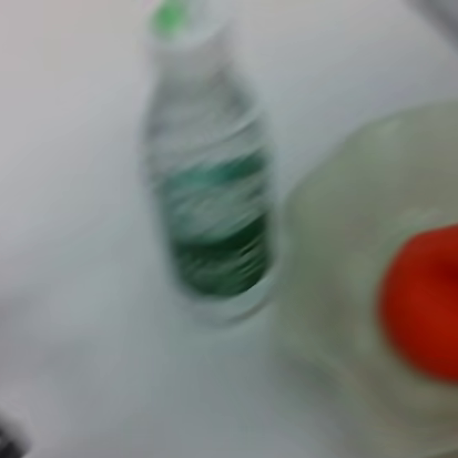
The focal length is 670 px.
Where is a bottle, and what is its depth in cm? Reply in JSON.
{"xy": [205, 139], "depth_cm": 27.9}
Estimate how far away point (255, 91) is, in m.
0.490
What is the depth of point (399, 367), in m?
0.353
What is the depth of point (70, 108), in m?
0.489
